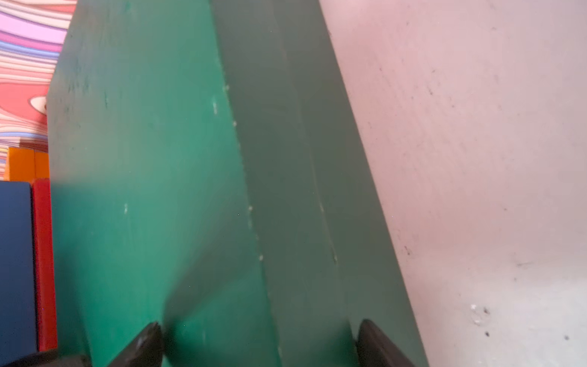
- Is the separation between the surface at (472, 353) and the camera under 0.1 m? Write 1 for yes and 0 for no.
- 0
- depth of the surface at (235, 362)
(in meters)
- Around 0.075 m.
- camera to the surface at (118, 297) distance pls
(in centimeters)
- Around 12.2 cm.
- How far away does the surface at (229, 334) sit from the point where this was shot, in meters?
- Around 0.077 m.
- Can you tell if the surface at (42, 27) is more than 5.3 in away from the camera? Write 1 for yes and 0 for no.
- 1
